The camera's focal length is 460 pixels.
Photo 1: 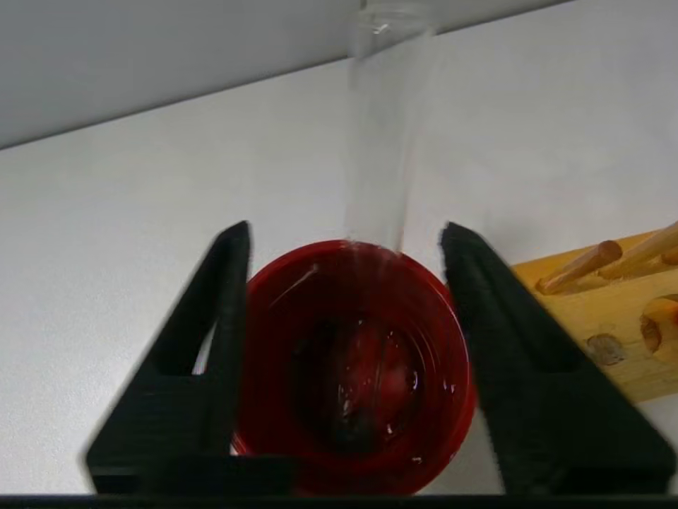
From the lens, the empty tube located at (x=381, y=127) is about 28.0 cm away.
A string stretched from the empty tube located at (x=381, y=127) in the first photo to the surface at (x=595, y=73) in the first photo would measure 13.2 cm.
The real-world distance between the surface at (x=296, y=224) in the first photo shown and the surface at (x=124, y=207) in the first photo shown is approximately 11.0 cm.
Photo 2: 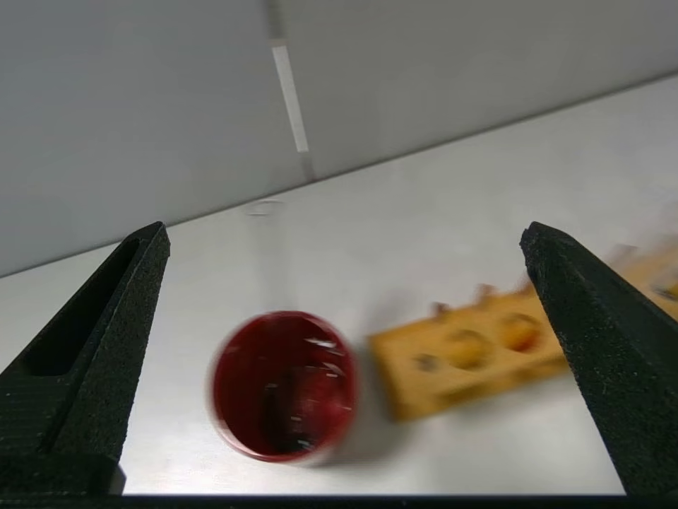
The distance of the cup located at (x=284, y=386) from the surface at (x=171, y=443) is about 9.5 cm.
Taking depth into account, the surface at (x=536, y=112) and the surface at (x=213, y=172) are 30.5 cm apart.
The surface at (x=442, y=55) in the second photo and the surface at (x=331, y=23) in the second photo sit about 9.6 cm from each other.
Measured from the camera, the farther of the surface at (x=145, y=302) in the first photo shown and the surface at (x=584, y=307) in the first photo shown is the surface at (x=145, y=302) in the first photo shown.
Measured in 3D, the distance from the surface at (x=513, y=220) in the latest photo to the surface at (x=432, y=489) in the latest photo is 21.9 cm.
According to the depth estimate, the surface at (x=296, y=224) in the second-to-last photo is 26.3 cm from the camera.
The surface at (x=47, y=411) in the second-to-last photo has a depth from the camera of 23.6 cm.
